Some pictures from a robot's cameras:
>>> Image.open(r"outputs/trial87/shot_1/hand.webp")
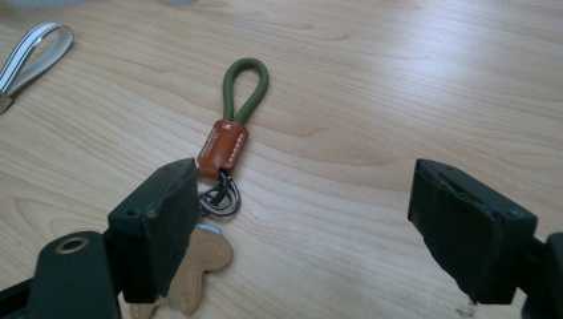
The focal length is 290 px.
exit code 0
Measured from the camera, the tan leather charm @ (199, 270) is 14.8 centimeters away.
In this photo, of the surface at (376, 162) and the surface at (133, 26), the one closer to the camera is the surface at (376, 162).
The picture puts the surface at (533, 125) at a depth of 19.1 centimeters.
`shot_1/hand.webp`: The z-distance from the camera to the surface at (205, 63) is 23.1 centimeters.
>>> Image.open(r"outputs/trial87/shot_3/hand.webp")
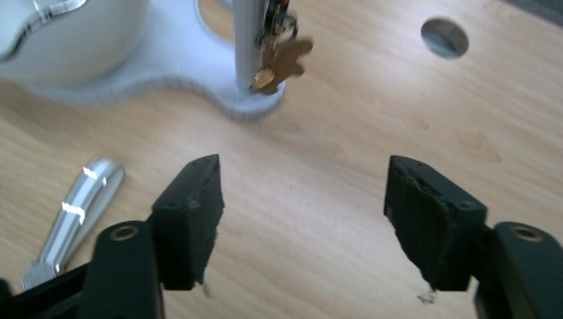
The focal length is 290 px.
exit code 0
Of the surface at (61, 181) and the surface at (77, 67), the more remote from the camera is the surface at (61, 181).
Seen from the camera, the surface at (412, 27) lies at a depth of 28.4 centimeters.
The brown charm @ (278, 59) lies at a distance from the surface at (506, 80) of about 23.4 centimeters.
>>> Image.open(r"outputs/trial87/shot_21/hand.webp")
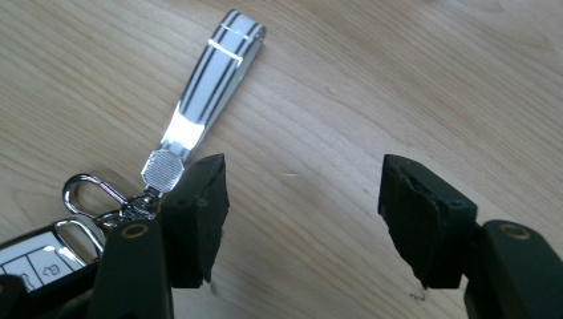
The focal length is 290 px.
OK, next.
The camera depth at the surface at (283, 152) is 14.6 centimeters.
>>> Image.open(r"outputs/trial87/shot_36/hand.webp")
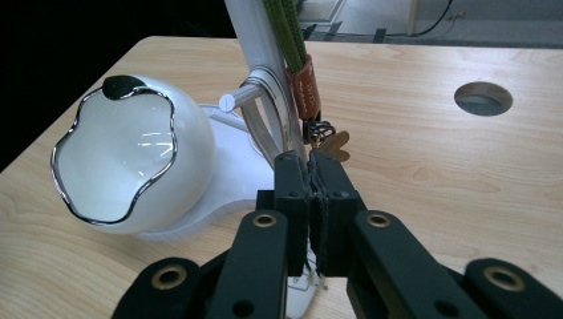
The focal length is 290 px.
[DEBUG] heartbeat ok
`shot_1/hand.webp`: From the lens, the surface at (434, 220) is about 8.3 centimeters away.
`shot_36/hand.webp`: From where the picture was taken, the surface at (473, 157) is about 25.2 centimeters away.
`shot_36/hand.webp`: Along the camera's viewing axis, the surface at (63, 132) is 41.4 centimeters out.
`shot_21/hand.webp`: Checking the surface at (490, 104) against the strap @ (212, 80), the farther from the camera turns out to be the surface at (490, 104).
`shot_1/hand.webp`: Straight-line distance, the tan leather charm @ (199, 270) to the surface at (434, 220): 11.5 centimeters.
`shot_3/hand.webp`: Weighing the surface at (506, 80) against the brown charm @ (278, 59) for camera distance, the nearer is the brown charm @ (278, 59).
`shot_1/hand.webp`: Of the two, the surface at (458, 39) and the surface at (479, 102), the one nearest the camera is the surface at (479, 102).
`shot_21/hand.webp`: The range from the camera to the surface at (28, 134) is 13.4 centimeters.
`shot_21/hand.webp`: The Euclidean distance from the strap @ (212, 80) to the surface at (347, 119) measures 7.0 centimeters.
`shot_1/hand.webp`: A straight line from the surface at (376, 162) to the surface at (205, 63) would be 15.3 centimeters long.
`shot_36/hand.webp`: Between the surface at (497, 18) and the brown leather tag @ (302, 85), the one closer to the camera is the brown leather tag @ (302, 85).
